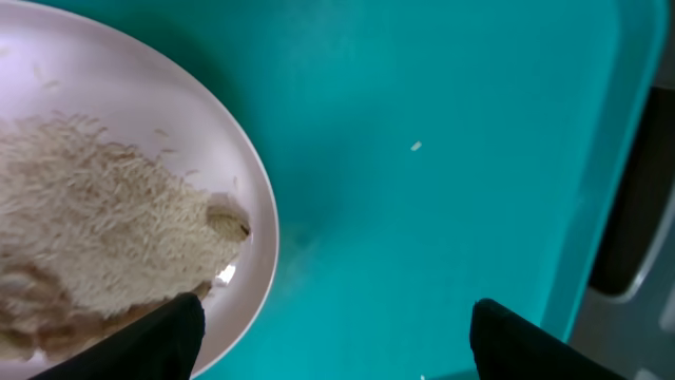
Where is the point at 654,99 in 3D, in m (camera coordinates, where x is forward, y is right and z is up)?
(0.217, 0.203, 0.058)

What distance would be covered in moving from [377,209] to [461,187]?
55mm

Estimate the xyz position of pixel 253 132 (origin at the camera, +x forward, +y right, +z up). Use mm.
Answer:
(164, -40, 28)

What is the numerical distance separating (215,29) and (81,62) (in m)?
0.05

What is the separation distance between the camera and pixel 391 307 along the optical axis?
0.23 meters

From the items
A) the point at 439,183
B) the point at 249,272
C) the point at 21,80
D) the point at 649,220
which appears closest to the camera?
the point at 21,80

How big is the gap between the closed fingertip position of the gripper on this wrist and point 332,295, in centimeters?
11.8

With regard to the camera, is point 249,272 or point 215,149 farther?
point 249,272

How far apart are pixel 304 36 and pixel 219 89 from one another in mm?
45

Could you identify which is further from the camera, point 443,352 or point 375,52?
point 443,352

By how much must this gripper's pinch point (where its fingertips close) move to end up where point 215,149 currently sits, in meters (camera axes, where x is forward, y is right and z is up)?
(0.059, -0.054, 0.052)

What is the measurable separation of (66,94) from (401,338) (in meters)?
0.23

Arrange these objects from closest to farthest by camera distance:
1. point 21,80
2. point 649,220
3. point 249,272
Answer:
point 21,80, point 249,272, point 649,220

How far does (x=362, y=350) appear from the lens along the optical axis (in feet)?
0.76

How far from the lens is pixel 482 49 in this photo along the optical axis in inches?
7.05

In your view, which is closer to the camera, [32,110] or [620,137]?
[32,110]

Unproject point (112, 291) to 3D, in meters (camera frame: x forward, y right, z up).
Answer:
(0.154, -0.103, -0.046)

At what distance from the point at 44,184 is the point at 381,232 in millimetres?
162

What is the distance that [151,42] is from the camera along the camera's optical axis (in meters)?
0.14

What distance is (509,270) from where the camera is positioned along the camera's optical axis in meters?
0.24

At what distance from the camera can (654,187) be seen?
22.3cm

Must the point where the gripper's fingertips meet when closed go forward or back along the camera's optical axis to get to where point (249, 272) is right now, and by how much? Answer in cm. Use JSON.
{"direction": "forward", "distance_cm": 8.3}

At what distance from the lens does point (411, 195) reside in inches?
7.83

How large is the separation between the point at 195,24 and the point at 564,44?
7.64 inches

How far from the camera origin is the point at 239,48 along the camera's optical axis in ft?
0.49

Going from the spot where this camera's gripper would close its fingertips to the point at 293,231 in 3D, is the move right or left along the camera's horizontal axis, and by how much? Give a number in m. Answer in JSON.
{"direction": "left", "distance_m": 0.023}

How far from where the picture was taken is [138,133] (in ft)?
0.48
